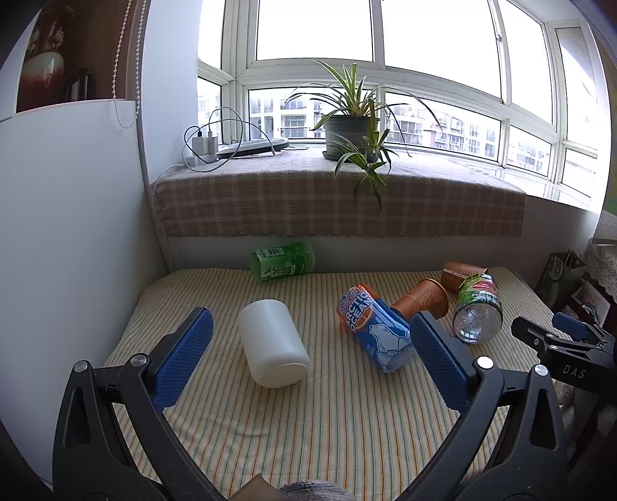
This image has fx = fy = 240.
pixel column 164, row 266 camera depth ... 512 millimetres.
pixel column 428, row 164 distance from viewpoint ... 565 millimetres.
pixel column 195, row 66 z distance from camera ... 517 millimetres.
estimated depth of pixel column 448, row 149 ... 1099 millimetres.
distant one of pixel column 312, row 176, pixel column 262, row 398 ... Pixel column 312, row 176.
